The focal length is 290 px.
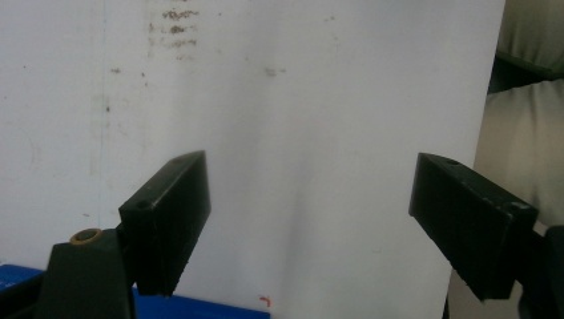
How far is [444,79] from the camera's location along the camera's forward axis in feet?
0.70

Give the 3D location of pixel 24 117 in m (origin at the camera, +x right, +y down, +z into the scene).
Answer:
(-0.217, -0.036, 0.241)

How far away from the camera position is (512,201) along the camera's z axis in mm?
69

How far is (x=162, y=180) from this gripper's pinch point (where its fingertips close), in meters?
0.06

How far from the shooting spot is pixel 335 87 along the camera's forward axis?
219 mm

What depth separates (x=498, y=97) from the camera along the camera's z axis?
363 millimetres

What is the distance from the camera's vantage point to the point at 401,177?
0.728 feet

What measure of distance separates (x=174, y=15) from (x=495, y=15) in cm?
23.7

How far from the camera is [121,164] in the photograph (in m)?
0.24

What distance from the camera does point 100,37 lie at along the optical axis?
0.23 metres

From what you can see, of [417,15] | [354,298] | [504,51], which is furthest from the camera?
[504,51]

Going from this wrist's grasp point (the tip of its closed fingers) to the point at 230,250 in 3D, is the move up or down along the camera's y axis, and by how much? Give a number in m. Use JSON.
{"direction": "down", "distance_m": 0.067}

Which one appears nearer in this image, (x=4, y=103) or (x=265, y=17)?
(x=265, y=17)

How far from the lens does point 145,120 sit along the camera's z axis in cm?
23.2

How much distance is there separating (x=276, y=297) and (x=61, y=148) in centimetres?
21.9

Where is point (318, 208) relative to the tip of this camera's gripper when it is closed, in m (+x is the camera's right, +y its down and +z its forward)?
(0.019, 0.031, 0.115)

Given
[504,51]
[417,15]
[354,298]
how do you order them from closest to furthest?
[417,15] → [354,298] → [504,51]

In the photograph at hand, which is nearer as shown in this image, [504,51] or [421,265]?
[421,265]

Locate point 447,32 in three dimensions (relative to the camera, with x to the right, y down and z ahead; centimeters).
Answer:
(12.0, -9.3, 20.9)

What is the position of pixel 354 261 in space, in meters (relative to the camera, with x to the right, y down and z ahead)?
(0.058, 0.081, 0.231)

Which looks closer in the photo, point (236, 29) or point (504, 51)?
point (236, 29)

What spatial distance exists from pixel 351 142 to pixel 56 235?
0.26 metres

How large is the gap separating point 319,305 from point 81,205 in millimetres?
218

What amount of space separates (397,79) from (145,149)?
8.06 inches

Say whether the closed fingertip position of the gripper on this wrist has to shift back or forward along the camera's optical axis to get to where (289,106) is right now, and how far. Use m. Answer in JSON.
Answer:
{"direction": "forward", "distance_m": 0.109}

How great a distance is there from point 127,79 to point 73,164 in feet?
0.28

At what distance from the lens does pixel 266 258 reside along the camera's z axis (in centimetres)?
23.6
